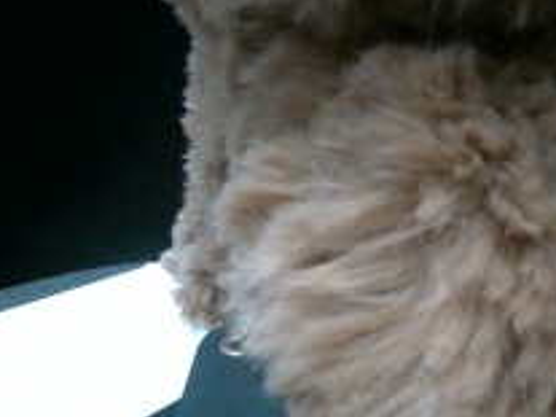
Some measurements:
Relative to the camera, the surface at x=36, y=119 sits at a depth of 0.828 m.
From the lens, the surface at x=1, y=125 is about 0.809 m away.
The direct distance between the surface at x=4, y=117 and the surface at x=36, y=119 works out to 0.036 m.
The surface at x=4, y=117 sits 0.807 m from the camera.
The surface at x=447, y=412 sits 0.056 m from the camera.
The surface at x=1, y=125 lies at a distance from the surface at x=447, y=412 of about 0.843 m.
